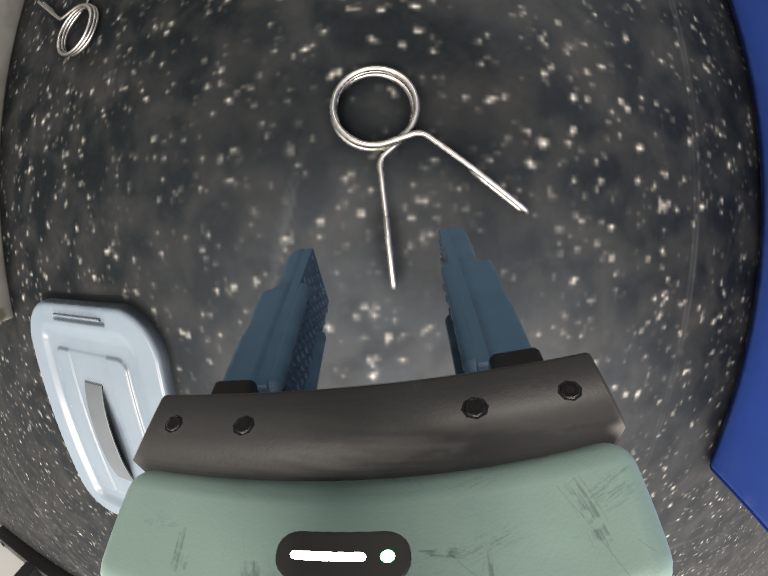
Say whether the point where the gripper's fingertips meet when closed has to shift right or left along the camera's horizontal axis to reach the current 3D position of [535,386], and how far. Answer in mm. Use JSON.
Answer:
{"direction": "right", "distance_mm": 29}

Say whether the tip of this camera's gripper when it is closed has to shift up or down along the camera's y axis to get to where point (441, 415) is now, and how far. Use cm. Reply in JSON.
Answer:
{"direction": "down", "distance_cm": 3.1}

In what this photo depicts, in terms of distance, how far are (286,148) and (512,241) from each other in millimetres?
172

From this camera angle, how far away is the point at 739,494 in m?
0.208

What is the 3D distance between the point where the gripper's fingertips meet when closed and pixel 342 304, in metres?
0.114

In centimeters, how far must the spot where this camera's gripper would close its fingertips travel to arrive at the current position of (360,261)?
10.2

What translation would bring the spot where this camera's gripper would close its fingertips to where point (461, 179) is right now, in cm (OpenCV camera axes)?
(5.4, -6.5, 8.4)

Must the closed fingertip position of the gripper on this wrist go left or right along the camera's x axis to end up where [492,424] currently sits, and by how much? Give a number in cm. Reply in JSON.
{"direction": "right", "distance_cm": 1.9}

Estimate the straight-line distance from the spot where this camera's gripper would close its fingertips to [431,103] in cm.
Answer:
14.3

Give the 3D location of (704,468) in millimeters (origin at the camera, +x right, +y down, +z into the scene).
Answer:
(388, 219, 282)

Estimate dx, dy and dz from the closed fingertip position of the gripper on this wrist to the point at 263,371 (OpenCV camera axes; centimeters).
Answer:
(-3.0, 3.1, -6.3)

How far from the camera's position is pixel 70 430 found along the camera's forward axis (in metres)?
0.303

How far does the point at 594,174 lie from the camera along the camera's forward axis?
0.751ft

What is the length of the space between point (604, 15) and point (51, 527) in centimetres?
114.4

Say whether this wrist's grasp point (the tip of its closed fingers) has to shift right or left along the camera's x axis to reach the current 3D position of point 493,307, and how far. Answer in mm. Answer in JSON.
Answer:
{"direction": "right", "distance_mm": 31}

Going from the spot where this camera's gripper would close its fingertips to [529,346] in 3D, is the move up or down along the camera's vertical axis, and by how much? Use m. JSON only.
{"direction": "down", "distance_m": 0.023}

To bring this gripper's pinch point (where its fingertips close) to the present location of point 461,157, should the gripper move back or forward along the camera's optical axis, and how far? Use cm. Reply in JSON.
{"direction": "forward", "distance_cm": 6.5}

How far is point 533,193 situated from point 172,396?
0.242m

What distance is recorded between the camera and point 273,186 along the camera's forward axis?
24.6 cm

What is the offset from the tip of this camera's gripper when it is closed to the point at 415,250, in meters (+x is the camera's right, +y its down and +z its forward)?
(0.023, -0.017, 0.097)
